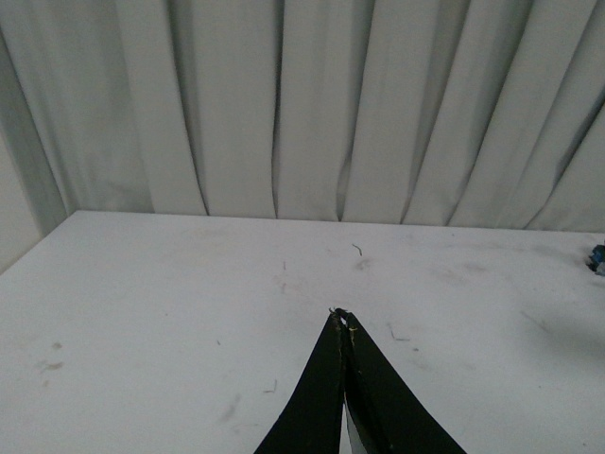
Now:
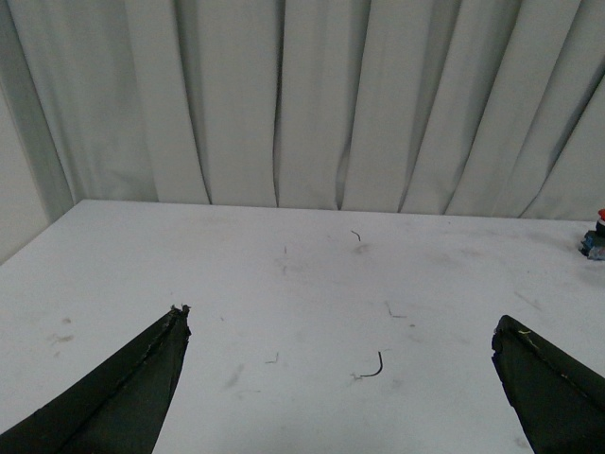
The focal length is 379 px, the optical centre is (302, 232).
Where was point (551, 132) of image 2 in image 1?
[559, 144]
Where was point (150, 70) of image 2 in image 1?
[144, 80]
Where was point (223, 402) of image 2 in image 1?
[219, 437]
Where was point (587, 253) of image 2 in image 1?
[595, 269]
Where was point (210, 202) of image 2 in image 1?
[207, 214]
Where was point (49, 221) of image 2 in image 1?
[41, 235]
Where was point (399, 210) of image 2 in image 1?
[401, 221]
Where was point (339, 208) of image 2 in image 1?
[340, 220]
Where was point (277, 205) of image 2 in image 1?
[276, 217]
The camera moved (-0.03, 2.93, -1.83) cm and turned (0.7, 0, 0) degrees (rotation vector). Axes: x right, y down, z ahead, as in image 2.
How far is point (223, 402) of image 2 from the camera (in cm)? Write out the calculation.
In image 1: (219, 437)
Lens distortion: small
With the camera's turn undone = (219, 437) rotated by (-0.7, 0, 0) degrees = (218, 443)
Disparity in y = 443 - 402 = 41 px
Pixels from centre = 443 - 232 = 211 px
Depth = (focal length * move down - pixels from centre * move ahead) / disparity = (379 * 2.93 - 211 * (-1.83)) / 41 = (1110.47 - (-386.13)) / 41 = 1496.6 / 41 = 36.5 cm
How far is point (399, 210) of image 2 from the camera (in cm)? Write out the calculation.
In image 1: (401, 221)
Lens distortion: small
With the camera's turn undone = (401, 221) rotated by (-0.7, 0, 0) degrees = (401, 226)
Disparity in y = 226 - 210 = 16 px
Pixels from centre = 226 - 232 = -6 px
Depth = (focal length * move down - pixels from centre * move ahead) / disparity = (379 * 2.93 - (-6) * (-1.83)) / 16 = (1110.47 - 10.98) / 16 = 1099.49 / 16 = 68.7 cm
